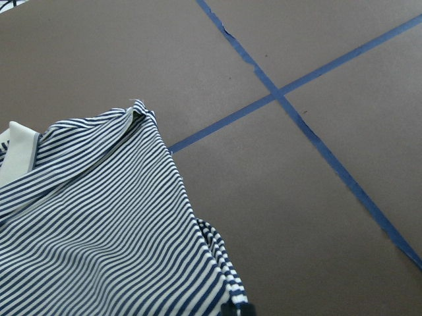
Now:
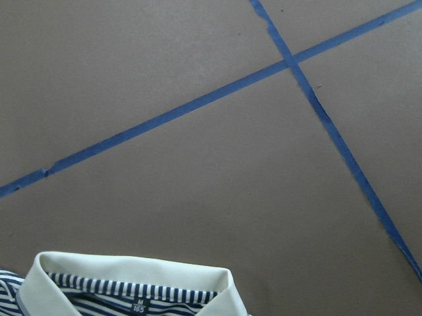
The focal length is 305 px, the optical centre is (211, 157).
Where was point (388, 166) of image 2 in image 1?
[383, 176]
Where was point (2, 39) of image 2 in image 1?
[38, 105]
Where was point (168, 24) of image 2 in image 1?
[170, 78]
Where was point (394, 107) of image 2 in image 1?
[381, 122]
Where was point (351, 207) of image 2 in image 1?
[350, 219]
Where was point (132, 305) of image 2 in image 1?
out of view
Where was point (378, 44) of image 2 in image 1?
[358, 70]
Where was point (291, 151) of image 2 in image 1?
[283, 170]
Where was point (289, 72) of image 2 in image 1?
[276, 103]
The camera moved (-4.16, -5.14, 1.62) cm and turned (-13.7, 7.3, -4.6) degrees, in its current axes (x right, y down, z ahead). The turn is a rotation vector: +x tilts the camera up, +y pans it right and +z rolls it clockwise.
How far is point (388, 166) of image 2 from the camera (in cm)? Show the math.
In image 1: (383, 176)
Lens distortion: small
Without the rotation = (383, 176) rotated by (13.7, -7.3, 4.6) degrees = (337, 115)
Parallax in x = 337 - 388 = -51 px
Pixels from centre = 337 - 211 = 126 px
Depth = (focal length · move right - pixels from centre · move ahead) / parallax = (305 · (-4.16) - 126 · 1.62) / (-51) = (-1268.8 - 204.12) / (-51) = -1472.92 / (-51) = 28.9 cm
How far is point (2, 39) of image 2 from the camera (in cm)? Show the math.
In image 1: (38, 105)
Lens distortion: small
Without the rotation = (38, 105) rotated by (13.7, -7.3, 4.6) degrees = (-27, -2)
Parallax in y = -2 - 39 = -41 px
Pixels from centre = -2 - 157 = -159 px
Depth = (focal length · move down - pixels from centre · move ahead) / parallax = (305 · (-5.14) - (-159) · 1.62) / (-41) = (-1567.7 - (-257.58)) / (-41) = -1310.12 / (-41) = 32.0 cm
